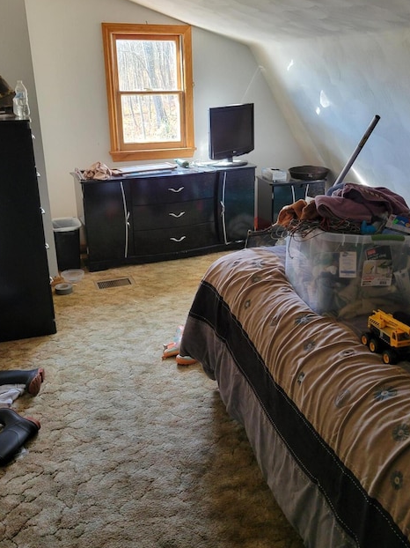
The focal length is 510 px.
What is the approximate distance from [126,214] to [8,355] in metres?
1.62

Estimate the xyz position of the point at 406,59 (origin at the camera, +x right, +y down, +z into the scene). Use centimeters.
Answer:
(106, -112, 263)

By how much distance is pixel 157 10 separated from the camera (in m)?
4.41

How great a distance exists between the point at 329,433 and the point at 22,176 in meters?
2.35

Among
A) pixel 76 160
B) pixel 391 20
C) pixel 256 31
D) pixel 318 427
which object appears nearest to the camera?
pixel 318 427

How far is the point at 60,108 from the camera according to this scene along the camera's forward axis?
443 cm

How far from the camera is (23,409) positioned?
259 cm

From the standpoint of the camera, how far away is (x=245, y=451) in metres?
2.22

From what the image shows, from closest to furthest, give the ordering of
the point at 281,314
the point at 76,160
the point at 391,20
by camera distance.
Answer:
the point at 281,314
the point at 391,20
the point at 76,160

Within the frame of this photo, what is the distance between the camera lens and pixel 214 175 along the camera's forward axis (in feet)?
14.9

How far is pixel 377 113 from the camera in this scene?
3.28 meters

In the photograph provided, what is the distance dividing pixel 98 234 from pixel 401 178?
2422 mm

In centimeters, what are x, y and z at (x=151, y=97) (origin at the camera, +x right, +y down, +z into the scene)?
(-49, -162, 472)

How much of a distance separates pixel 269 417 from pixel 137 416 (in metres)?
0.88

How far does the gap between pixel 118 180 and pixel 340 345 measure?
297 cm

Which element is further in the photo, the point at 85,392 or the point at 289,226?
the point at 85,392

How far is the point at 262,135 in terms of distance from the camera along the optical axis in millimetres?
5171

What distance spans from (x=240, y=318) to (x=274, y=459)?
0.58 metres

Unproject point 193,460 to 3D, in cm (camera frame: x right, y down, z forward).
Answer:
(-5, 79, 219)

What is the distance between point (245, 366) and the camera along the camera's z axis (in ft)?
6.86

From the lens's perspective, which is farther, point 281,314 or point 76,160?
point 76,160

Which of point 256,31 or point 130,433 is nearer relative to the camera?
point 130,433

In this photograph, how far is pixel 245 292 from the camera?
2192 mm
